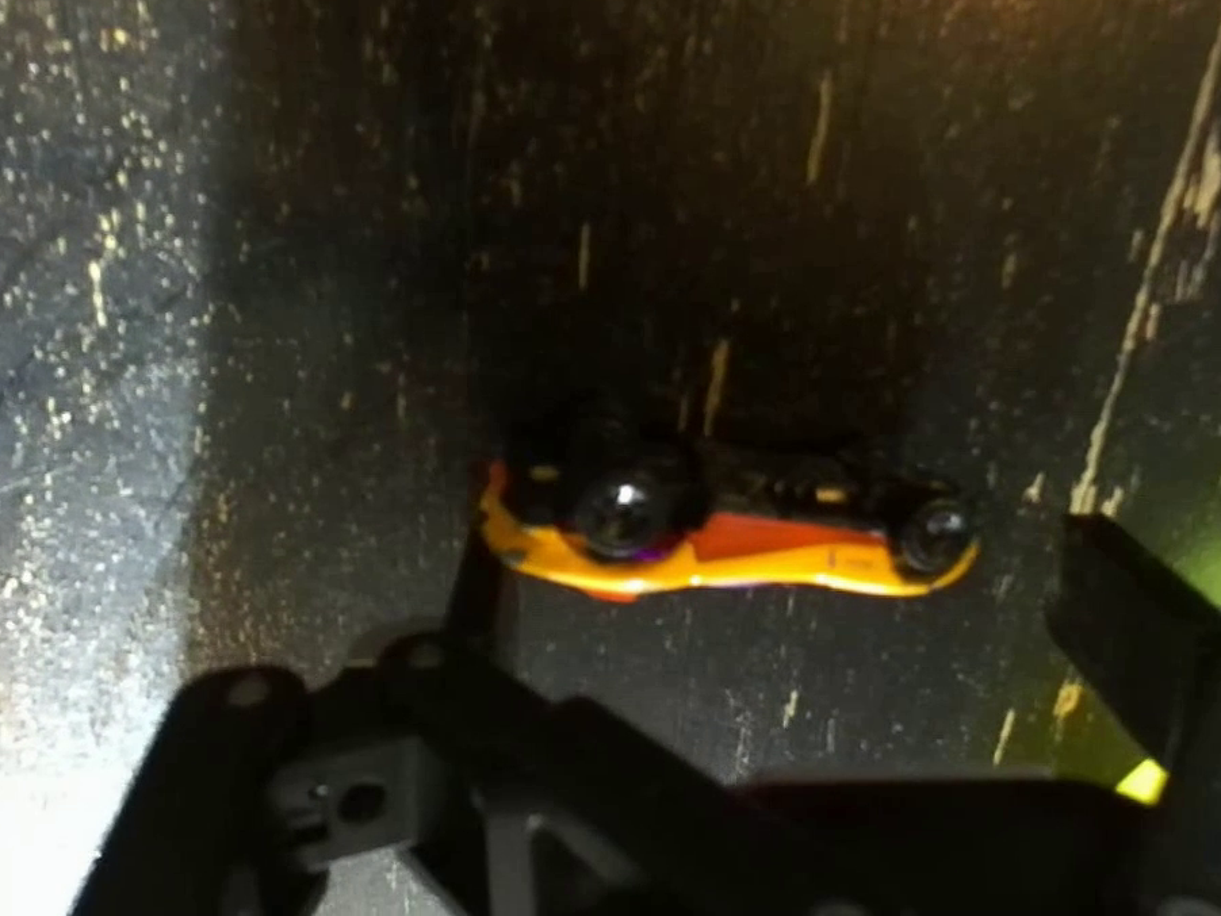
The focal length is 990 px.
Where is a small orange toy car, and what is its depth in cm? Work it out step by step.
Pixel: (630, 514)
Edge pixels: (486, 487), (965, 570)
Size in the image = √((965 − 486)² + (570 − 487)²) = 486 px
Actual size ≈ 7.0 cm
Distance = focal length × actual size / size in the image = 990 × 7.0 / 486 = 14.3 cm
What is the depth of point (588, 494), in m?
0.130
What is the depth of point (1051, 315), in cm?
16.1
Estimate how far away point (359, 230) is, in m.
0.140
